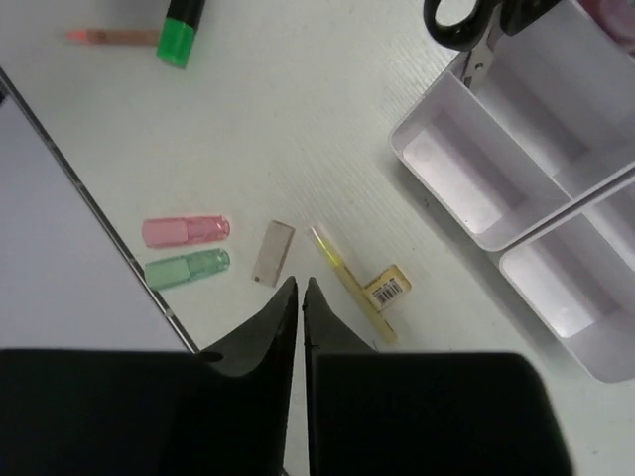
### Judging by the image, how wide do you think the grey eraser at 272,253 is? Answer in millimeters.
22 millimeters

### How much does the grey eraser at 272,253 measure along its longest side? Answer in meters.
0.05 meters

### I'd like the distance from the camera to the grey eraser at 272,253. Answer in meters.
0.33 meters

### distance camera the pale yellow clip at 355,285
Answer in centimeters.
32 centimeters

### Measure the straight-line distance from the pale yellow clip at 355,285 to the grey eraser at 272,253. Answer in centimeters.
7 centimeters

